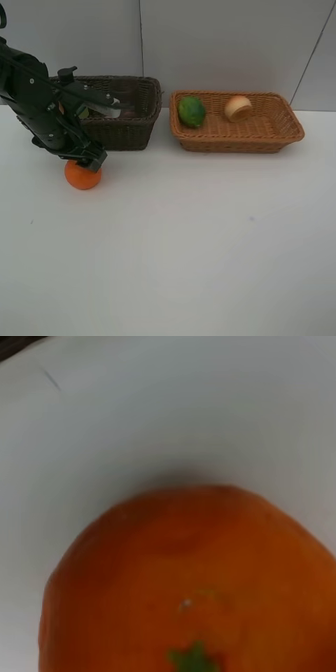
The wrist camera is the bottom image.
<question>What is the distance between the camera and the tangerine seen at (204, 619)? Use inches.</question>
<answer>About 4.7 in</answer>
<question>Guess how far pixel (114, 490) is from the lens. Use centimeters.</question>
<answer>About 17.1 cm</answer>
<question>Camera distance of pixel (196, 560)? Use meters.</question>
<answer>About 0.121 m</answer>
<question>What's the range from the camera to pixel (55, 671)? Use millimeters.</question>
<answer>About 130 mm</answer>
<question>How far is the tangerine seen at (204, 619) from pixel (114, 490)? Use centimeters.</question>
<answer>About 6.5 cm</answer>
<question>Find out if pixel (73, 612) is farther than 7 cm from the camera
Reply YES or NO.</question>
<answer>YES</answer>
